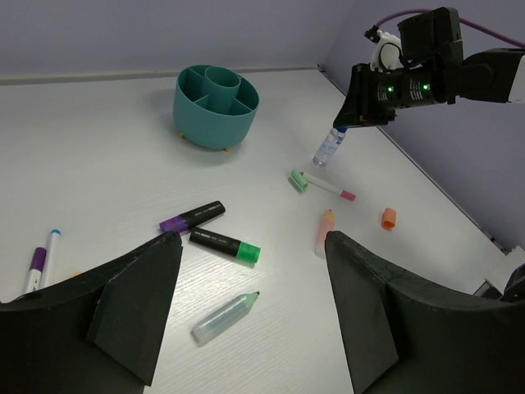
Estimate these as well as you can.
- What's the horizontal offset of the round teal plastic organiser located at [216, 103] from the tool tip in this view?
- 76 mm to the left
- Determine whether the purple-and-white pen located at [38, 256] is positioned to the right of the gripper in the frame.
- No
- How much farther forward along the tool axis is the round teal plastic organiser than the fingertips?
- 394 mm
